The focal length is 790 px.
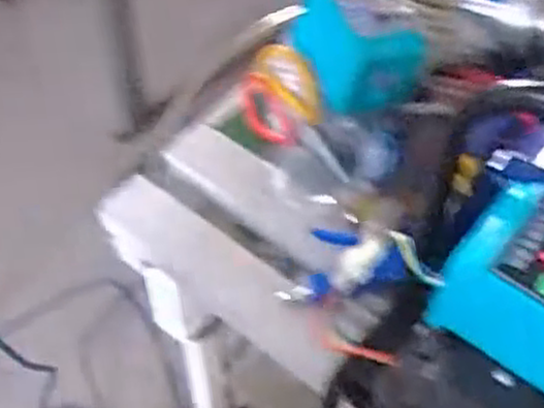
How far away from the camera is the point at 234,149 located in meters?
0.875

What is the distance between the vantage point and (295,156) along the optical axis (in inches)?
33.64

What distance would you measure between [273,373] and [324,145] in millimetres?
607

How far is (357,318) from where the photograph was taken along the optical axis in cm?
74.2

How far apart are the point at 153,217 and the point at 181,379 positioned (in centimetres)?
68.3

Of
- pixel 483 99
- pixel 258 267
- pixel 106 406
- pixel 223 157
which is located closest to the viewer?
pixel 483 99

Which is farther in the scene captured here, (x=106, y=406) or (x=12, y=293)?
(x=12, y=293)

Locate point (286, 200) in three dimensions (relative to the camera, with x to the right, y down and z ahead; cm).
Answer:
(1.5, -0.3, 80.6)

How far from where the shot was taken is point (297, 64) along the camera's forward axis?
34.64 inches

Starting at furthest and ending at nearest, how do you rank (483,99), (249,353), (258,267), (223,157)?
(249,353) → (223,157) → (258,267) → (483,99)

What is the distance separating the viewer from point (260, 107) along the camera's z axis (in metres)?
0.899

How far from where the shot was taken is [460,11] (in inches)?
35.65

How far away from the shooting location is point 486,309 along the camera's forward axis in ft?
1.718

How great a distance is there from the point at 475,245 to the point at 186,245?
380 millimetres

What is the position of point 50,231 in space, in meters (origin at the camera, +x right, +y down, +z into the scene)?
(-0.512, 0.064, 1.812)

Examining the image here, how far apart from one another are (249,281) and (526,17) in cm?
40.5

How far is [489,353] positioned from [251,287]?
0.297 meters

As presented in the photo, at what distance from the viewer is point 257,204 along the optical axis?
0.837m

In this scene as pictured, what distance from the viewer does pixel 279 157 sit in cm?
87.3

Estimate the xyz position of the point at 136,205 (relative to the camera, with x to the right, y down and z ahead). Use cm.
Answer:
(-14.7, 0.1, 85.4)

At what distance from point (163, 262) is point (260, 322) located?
134 millimetres

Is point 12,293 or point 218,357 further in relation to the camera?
point 12,293

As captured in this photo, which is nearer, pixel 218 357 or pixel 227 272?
pixel 227 272
